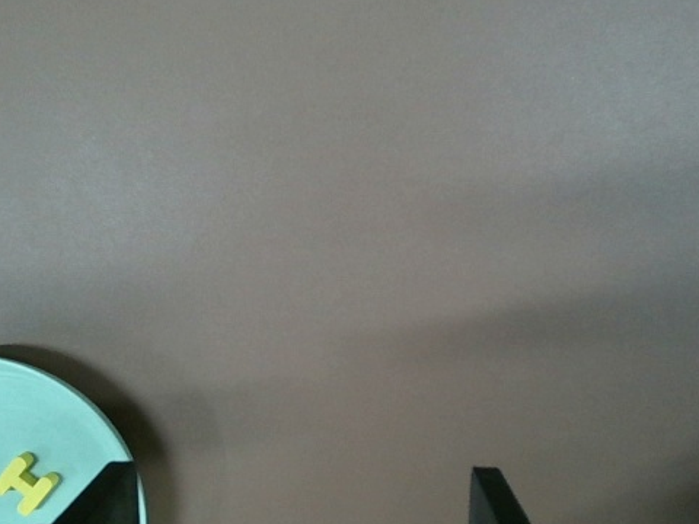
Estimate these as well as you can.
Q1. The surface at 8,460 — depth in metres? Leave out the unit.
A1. 0.353

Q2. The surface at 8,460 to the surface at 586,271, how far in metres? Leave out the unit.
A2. 0.380

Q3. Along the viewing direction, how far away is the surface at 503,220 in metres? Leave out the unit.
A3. 0.331

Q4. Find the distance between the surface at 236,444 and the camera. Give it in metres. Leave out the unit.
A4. 0.351

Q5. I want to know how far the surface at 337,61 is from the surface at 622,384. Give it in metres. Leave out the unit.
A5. 0.256

